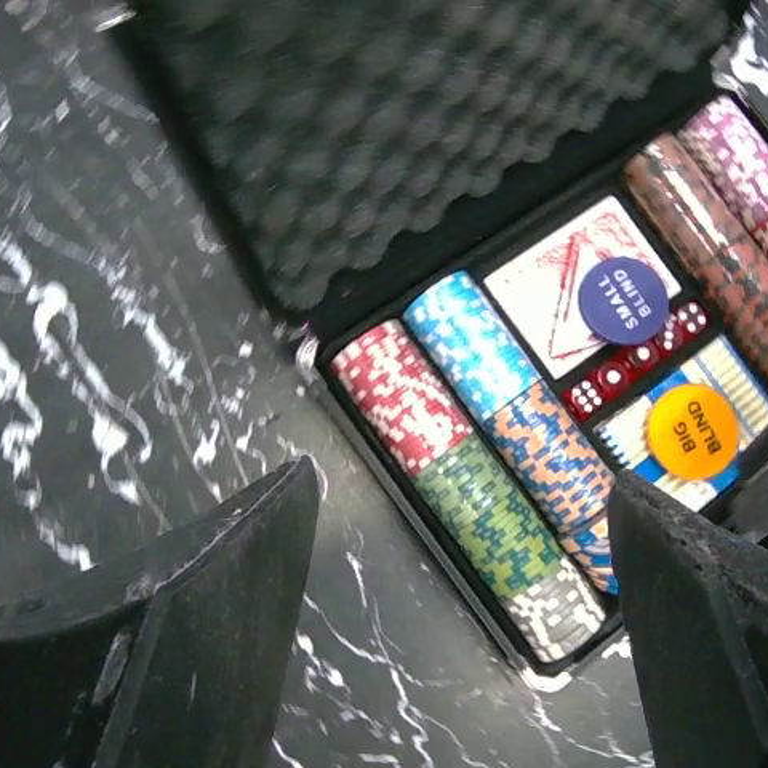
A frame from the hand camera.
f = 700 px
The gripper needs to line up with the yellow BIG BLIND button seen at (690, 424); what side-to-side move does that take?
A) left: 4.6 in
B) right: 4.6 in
B)
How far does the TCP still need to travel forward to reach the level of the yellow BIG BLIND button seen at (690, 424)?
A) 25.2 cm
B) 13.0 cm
B)
